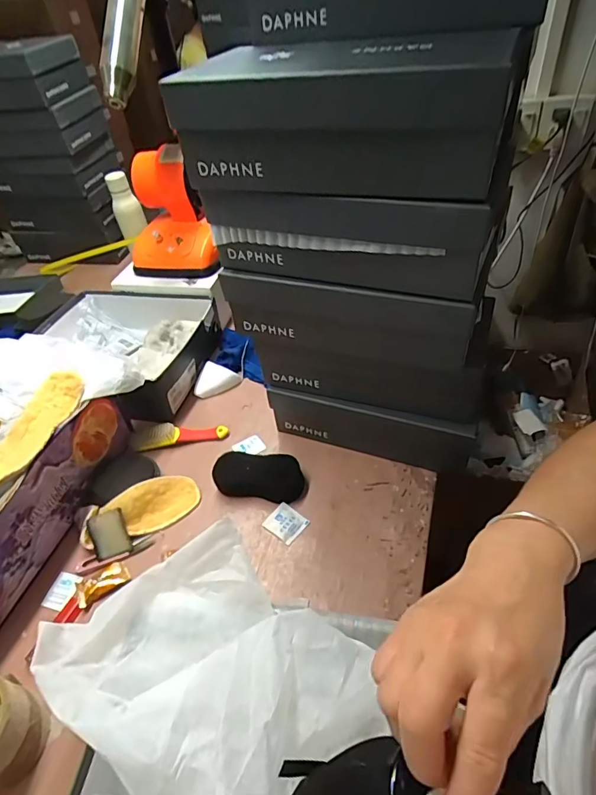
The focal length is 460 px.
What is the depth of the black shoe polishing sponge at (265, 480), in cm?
66.5
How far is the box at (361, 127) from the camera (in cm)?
45.2
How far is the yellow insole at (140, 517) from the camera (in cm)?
65.0
